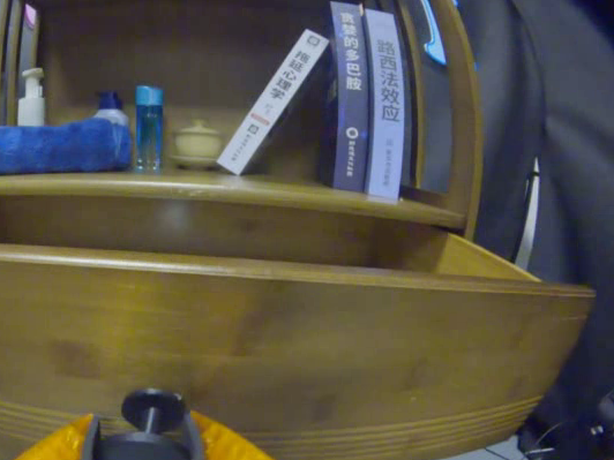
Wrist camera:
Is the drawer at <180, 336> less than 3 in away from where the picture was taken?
nope
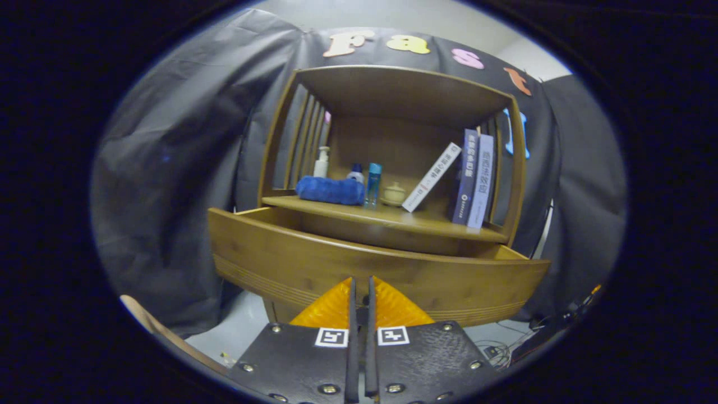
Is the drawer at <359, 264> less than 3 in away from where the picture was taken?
nope
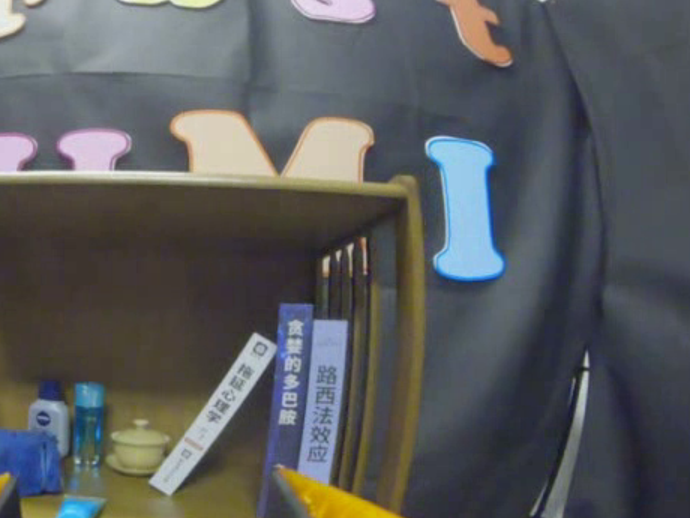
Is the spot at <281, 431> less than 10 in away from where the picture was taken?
nope
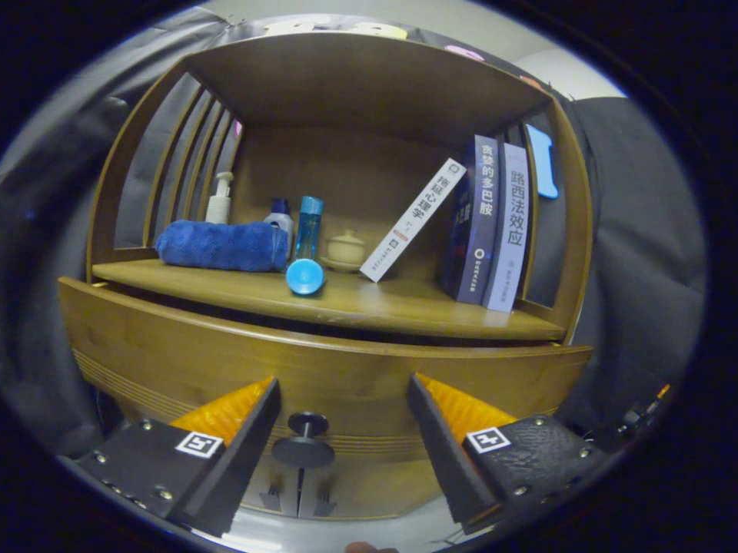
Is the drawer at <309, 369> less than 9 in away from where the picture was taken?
yep
